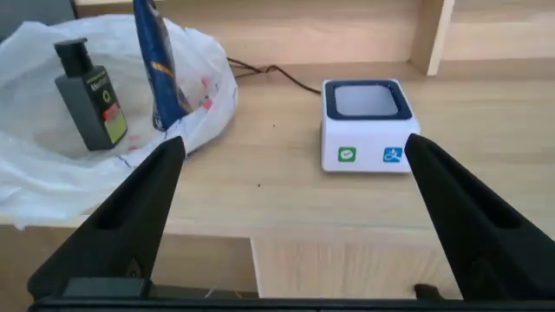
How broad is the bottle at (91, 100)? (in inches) Approx. 2.4 in
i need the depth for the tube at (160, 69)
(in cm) Approx. 31.2 cm
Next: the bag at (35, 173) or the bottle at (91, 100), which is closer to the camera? The bag
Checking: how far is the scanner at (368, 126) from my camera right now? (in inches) Approx. 11.5 in
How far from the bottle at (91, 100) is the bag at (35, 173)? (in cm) Approx. 10.5 cm
